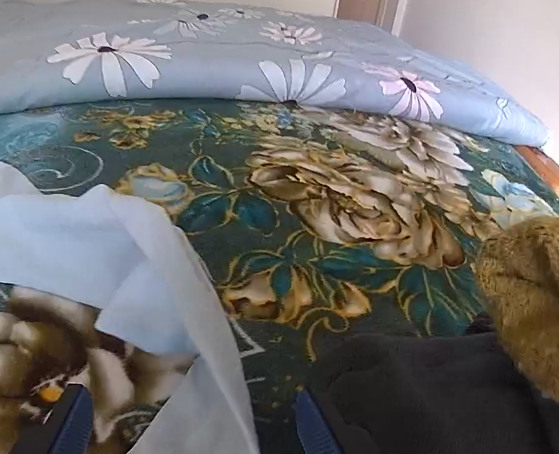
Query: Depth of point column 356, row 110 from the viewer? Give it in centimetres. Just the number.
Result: 57.6
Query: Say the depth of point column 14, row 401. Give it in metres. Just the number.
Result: 0.155
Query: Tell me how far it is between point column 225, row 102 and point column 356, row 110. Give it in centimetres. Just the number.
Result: 20.2
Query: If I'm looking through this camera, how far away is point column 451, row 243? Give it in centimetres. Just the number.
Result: 35.9
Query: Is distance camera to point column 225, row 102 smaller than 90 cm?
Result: Yes
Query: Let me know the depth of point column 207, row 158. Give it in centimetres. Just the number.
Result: 38.5
